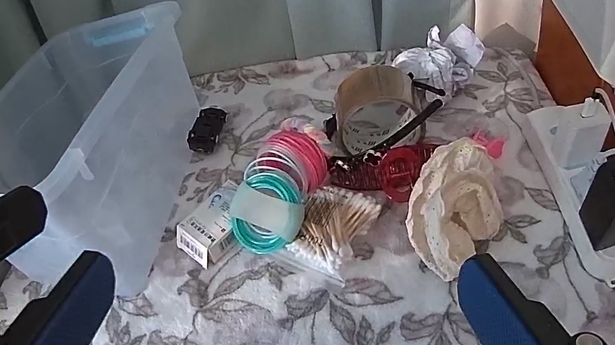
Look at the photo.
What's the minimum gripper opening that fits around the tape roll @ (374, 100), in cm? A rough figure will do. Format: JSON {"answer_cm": 7}
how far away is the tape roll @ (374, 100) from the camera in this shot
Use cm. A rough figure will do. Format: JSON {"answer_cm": 36}
